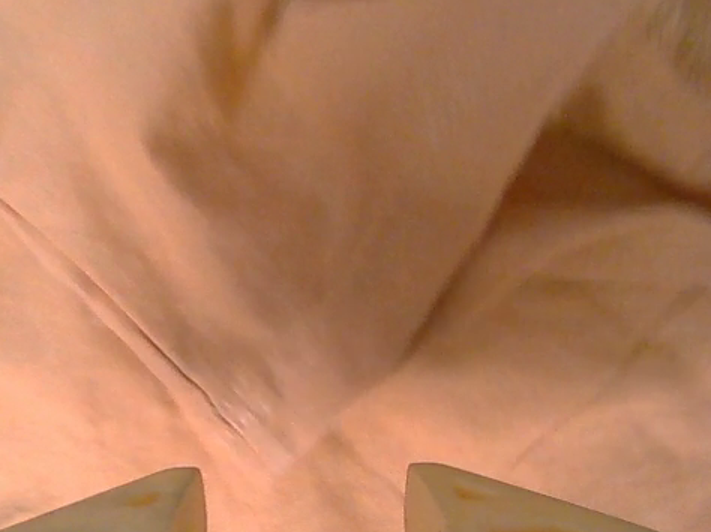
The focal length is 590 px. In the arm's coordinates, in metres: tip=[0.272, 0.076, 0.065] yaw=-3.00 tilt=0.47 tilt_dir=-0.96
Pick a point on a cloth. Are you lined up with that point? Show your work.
Cloth: pixel (305, 203)
Going straight down, the gripper lands at: (353, 404)
Offset right in the picture ≈ -0.012 m
Offset up in the picture ≈ 0.051 m
Picture right, in the arm's axes = (cos(yaw), sin(yaw)) = (cos(-3.00), sin(-3.00)) = (-0.990, -0.141)
Picture up, in the arm's axes = (-sin(yaw), cos(yaw)) = (0.141, -0.990)
Move = offset right × picture right + offset up × picture up = -0.012 × (-0.990, -0.141) + 0.051 × (0.141, -0.990) = (0.019, -0.049) m
Target = tip + move = (0.272, 0.076) + (0.019, -0.049) = (0.291, 0.027) m
Length of the move = √(0.019² + (-0.049)²) = 0.053 m
Lined up (within 0.02 m)? 0.053 ≥ 0.02, so no
